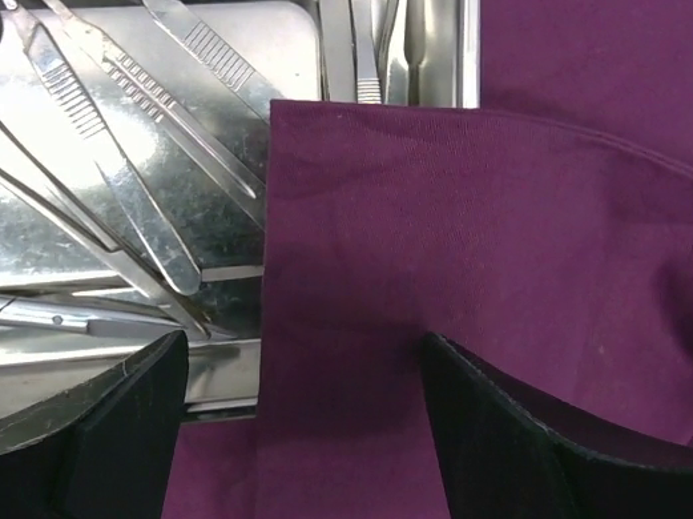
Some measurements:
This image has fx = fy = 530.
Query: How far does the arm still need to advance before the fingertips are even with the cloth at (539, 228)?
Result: 25 mm
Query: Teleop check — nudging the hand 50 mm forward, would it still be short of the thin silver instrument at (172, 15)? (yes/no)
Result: Yes
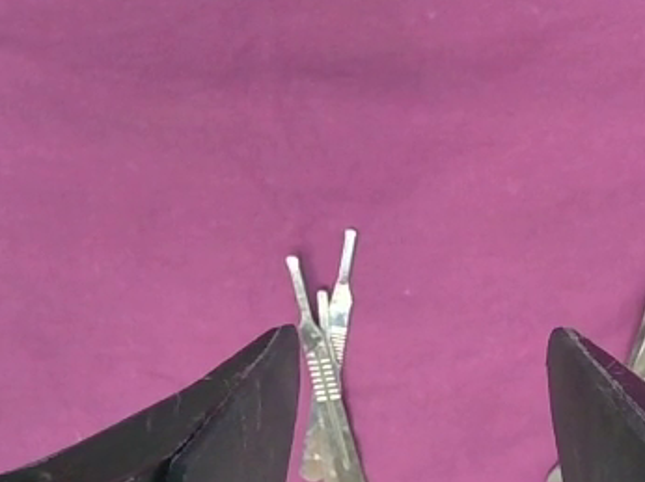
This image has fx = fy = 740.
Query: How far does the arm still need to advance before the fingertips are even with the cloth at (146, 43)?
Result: 132 mm
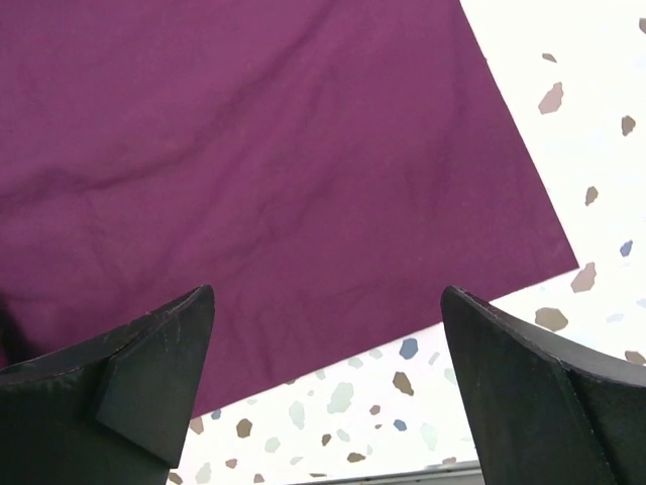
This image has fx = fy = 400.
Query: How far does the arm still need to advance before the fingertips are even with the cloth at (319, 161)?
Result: 145 mm
